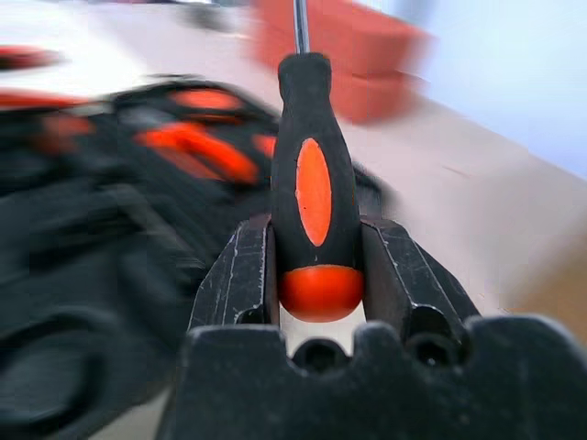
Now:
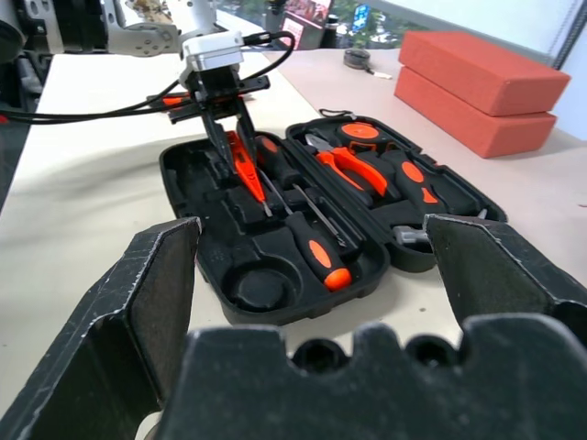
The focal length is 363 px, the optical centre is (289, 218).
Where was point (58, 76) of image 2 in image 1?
out of view
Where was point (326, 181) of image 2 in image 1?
[163, 170]
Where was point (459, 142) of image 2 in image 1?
hidden
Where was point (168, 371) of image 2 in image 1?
on the gripper
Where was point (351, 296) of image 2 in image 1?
hidden
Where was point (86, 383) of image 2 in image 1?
on the gripper
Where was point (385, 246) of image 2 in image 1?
hidden
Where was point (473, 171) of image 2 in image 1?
hidden
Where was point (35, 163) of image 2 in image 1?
out of view
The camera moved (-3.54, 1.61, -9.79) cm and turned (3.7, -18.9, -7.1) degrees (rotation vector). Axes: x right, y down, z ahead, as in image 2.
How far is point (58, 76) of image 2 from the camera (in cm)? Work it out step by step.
Same point in image 1: out of view, so can't triangulate
Depth by eye ~ 58.6 cm
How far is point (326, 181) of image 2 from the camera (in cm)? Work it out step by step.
Same point in image 1: (163, 170)
Lens distortion: small
Corrected for the turn = (163, 170) rotated by (-3.7, 18.9, 7.1) degrees = (293, 189)
Shift in x = 293 - 326 = -33 px
Pixels from centre = 293 - 289 = 4 px
Depth = (focal length * move right - pixels from centre * move ahead) / shift = (363 * (-3.54) - 4 * (-9.79)) / (-33) = (-1285.02 - (-39.16)) / (-33) = -1245.86 / (-33) = 37.8 cm
